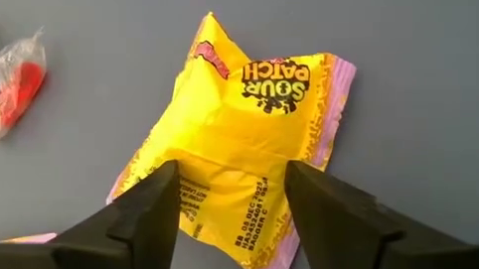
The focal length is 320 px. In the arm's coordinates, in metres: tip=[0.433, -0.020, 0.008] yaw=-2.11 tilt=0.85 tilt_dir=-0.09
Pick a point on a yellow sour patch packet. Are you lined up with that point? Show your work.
Yellow sour patch packet: pixel (249, 145)
Going straight down, the gripper lands at: (238, 180)
Offset right in the picture ~ 0.007 m
Offset up in the picture ~ 0.009 m
Picture right, in the arm's axes = (cos(yaw), sin(yaw)) = (cos(-2.11), sin(-2.11)) = (-0.513, -0.858)
Picture up, in the arm's axes = (-sin(yaw), cos(yaw)) = (0.858, -0.513)
Move = offset right * picture right + offset up * picture up = 0.007 * (-0.513, -0.858) + 0.009 * (0.858, -0.513) = (0.004, -0.011) m
Goal = tip + move = (0.433, -0.020) + (0.004, -0.011) = (0.437, -0.031) m
Length of the move = sqrt(0.004**2 + (-0.011)**2) = 0.012 m
Lined up (within 0.02 m)? 0.012 < 0.02, so yes
